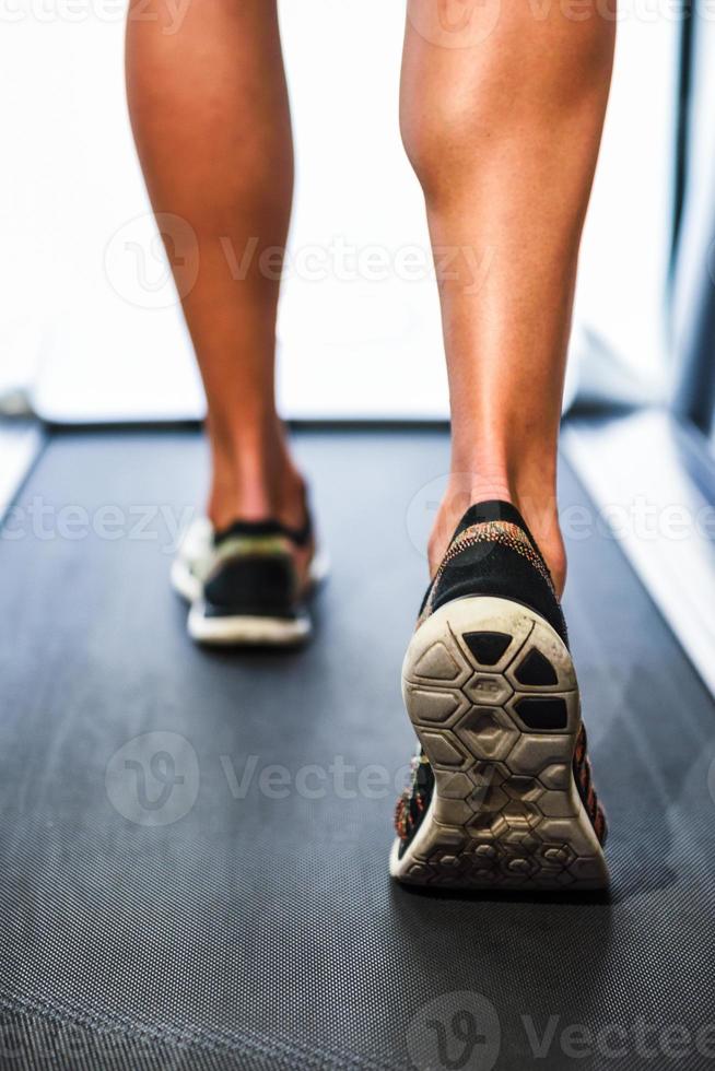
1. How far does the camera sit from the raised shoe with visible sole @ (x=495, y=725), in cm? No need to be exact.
72 cm
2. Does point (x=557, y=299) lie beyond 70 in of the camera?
no
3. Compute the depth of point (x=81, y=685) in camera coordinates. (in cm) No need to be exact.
102 cm
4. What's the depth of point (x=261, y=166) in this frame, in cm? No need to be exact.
94 cm
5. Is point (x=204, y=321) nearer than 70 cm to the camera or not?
no
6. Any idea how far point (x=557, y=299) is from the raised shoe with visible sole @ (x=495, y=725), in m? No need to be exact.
0.21 m
